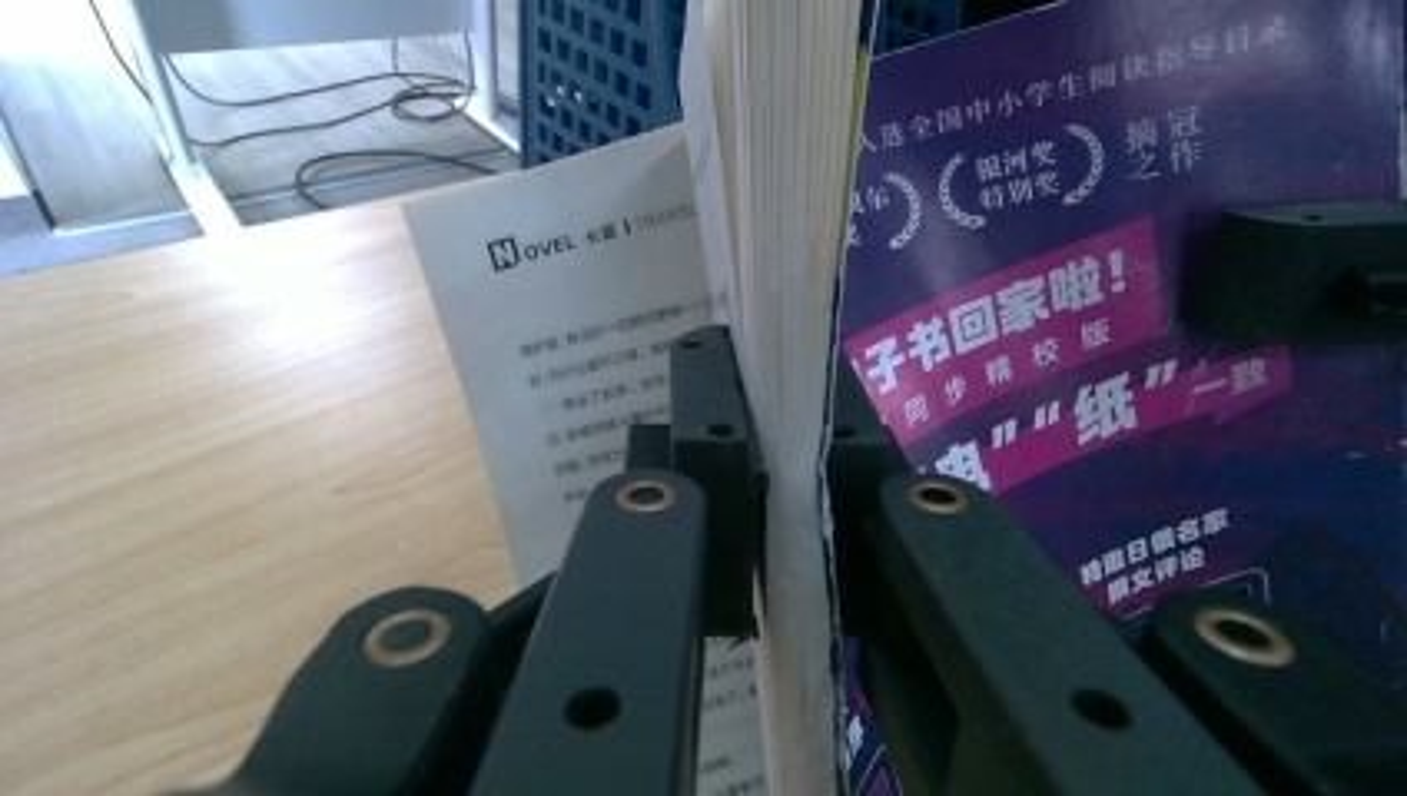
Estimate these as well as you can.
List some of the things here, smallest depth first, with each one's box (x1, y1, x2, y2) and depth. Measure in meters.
1. blue plastic basket: [521, 0, 962, 166]; 0.376 m
2. black cable: [166, 40, 471, 149]; 2.109 m

